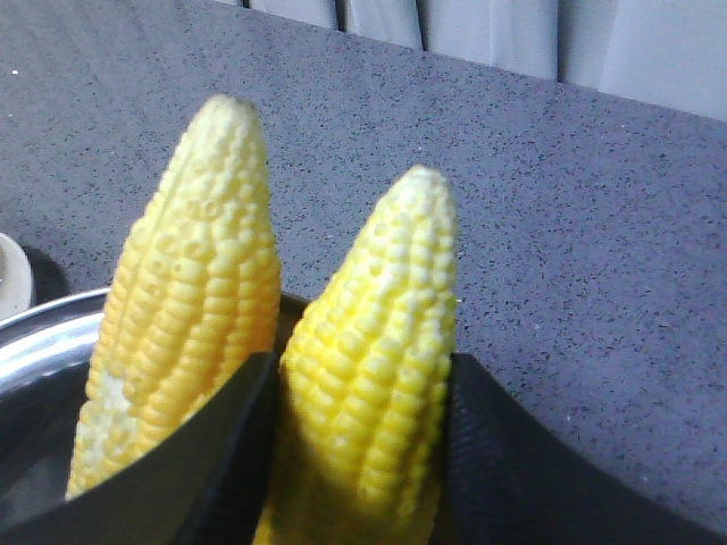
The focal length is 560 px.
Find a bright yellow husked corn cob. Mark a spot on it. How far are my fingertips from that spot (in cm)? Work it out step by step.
Where the fingertips would meet: pixel (365, 394), depth ≈ 12.0 cm
Bright yellow husked corn cob: pixel (193, 301), depth ≈ 11.2 cm
Forward = object depth - fingertip depth = 11.2 - 12.0 = -0.8 cm
Right of the fingertips ≈ -3.5 cm
Down from the fingertips ≈ -2.1 cm
Distance = √(forward² + right² + down²) = √((-0.8)² + (-3.5)² + (-2.1)²) = 4.2 cm
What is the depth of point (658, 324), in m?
0.287
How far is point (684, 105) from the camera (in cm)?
35.5
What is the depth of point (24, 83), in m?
0.585
